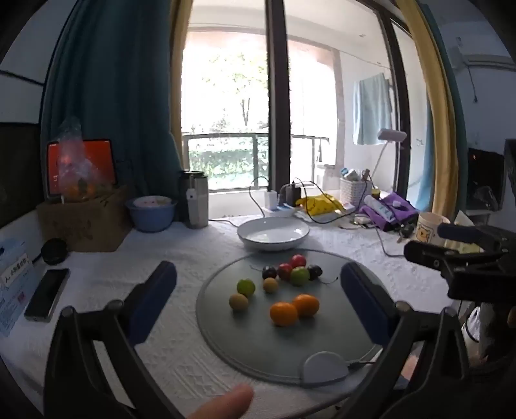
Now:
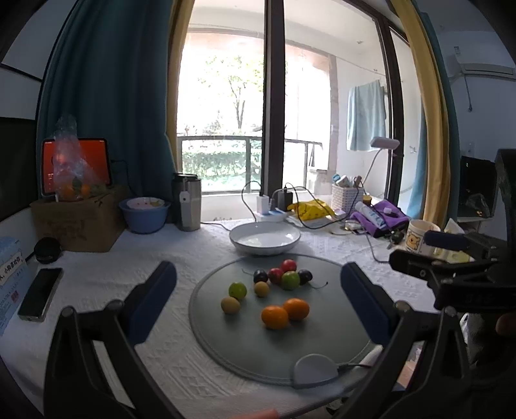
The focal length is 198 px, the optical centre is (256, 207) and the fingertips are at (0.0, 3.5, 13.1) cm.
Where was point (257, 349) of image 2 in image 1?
[265, 347]
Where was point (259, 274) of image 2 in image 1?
[268, 270]
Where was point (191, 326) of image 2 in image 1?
[198, 323]
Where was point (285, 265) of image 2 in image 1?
[295, 261]
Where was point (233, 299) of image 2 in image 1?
[242, 295]
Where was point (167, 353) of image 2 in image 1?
[173, 352]
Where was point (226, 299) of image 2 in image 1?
[234, 296]
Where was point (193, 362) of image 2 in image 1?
[199, 360]
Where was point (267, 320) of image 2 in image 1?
[275, 317]
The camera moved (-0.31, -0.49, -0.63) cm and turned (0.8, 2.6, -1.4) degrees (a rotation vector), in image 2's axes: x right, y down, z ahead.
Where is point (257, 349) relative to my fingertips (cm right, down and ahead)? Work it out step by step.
Match in image 1: (265, 347)
Lens distortion: too large to triangulate
Depth by eye ≈ 19.8 cm
Right of the camera ≈ 0.1 cm
Down from the camera ≈ 17.4 cm
From the fingertips = (right, down, depth) − fingertips = (0.1, 17.4, 19.8) − (0.0, 3.5, 13.1) = (0.1, 13.9, 6.7) cm
Between the fingers? no
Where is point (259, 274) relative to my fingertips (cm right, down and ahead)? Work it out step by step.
Match in image 1: (268, 270)
Lens distortion: small
Without the rotation = (268, 270) rotated by (-0.8, -2.6, 1.4) degrees = (257, 273)
Parallax in x = 257 − 259 = -2 px, too small to triangulate
Depth by eye ≈ 33.0 cm
Right of the camera ≈ 0.5 cm
Down from the camera ≈ 11.5 cm
From the fingertips = (right, down, depth) − fingertips = (0.5, 11.5, 33.0) − (0.0, 3.5, 13.1) = (0.5, 8.0, 19.9) cm
Between the fingers? no
